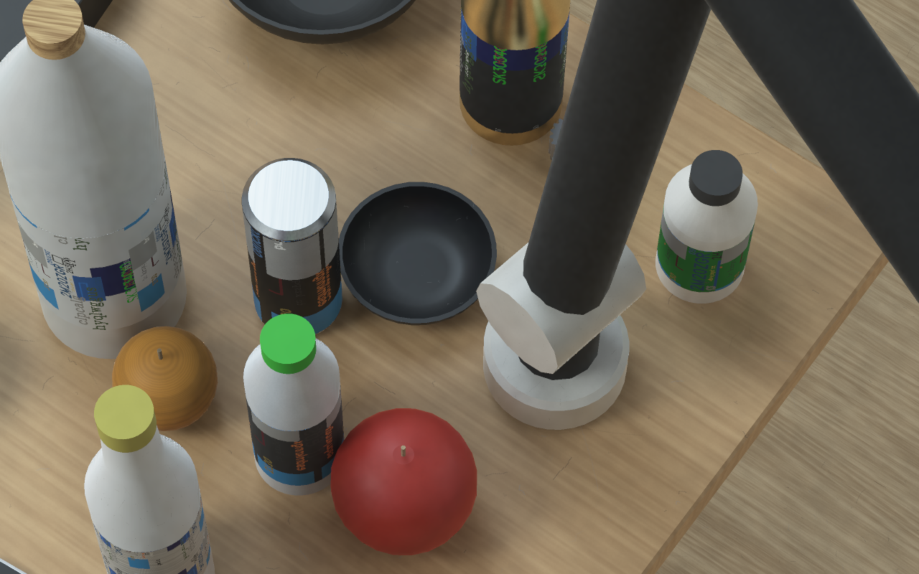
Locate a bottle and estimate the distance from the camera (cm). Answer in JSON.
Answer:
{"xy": [143, 493], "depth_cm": 147.9}

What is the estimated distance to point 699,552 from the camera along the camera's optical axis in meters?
2.466

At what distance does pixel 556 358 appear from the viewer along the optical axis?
158.1 centimetres

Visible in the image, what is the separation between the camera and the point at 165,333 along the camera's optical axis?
1649 millimetres

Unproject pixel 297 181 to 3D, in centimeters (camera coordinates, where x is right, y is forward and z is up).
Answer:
(-9.1, 160.2, 5.9)

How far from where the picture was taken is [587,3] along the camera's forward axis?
8.912 ft

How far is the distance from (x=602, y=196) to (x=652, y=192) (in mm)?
332

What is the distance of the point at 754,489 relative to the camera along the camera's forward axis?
249.2 cm

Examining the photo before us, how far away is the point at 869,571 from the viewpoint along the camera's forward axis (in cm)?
245.9

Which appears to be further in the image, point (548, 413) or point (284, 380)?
point (548, 413)

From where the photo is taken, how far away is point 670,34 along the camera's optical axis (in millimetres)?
1262

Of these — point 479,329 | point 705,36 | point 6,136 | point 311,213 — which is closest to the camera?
point 6,136

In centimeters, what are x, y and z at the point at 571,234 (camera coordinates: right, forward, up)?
(5.8, 147.7, 2.7)

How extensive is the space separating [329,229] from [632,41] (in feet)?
1.223

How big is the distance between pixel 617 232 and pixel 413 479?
20.3cm

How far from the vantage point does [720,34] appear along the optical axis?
2703 mm

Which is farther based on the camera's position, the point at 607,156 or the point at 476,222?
the point at 476,222

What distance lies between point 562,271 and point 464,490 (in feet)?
0.507
